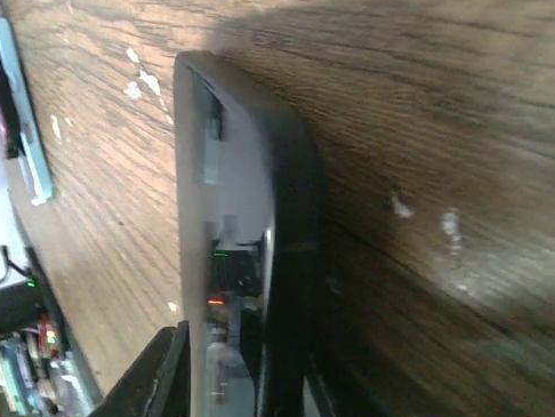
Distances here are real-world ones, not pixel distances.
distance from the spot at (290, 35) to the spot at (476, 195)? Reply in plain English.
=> The spot at (476, 195) lies at a distance from the spot at (290, 35) of about 1.8 in.
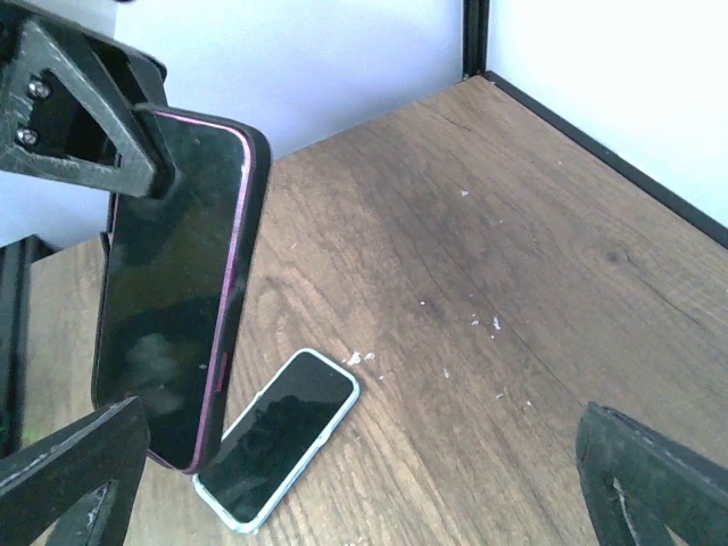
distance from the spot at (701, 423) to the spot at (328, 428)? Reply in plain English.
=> The spot at (328, 428) lies at a distance from the spot at (701, 423) of about 11.7 in.
